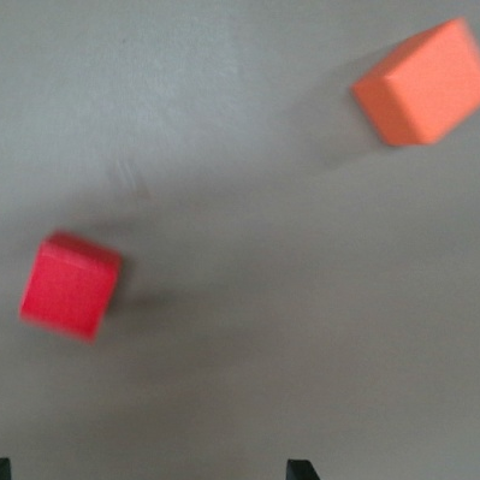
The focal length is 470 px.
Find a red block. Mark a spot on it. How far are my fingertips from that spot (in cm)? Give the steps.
Where the fingertips would meet: pixel (150, 470), depth ≈ 16.4 cm
Red block: pixel (70, 288), depth ≈ 27.8 cm
Ahead = object depth - fingertip depth = 27.8 - 16.4 = 11.4 cm
Right of the fingertips ≈ -5.5 cm
Down from the fingertips ≈ -6.6 cm
Total distance = √(ahead² + right² + down²) = √(11.4² + (-5.5)² + (-6.6)²) = 14.3 cm
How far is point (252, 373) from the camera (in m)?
0.364
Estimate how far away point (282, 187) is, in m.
0.322
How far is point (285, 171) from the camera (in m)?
0.319
